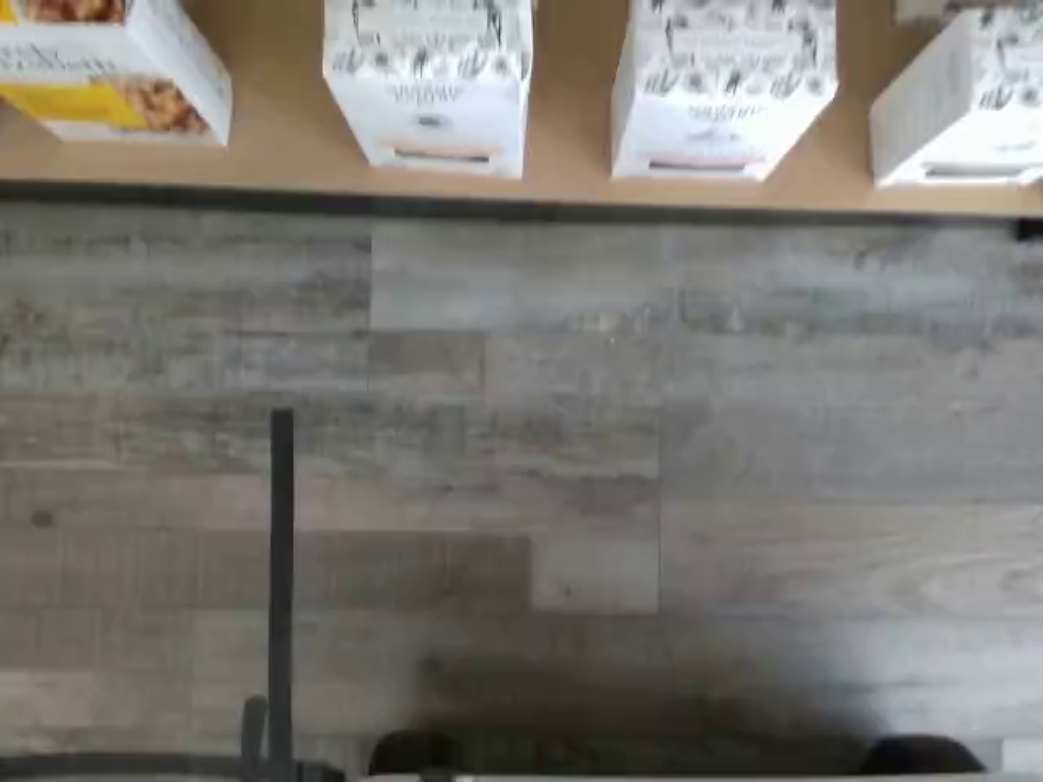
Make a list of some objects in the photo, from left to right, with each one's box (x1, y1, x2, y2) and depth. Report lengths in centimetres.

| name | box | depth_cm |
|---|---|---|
| yellow and white box | [0, 0, 233, 145] | 62.6 |
| white cardboard box | [324, 0, 533, 178] | 60.1 |
| white cardboard box | [611, 0, 838, 181] | 59.1 |
| white cardboard box | [870, 10, 1043, 186] | 59.6 |

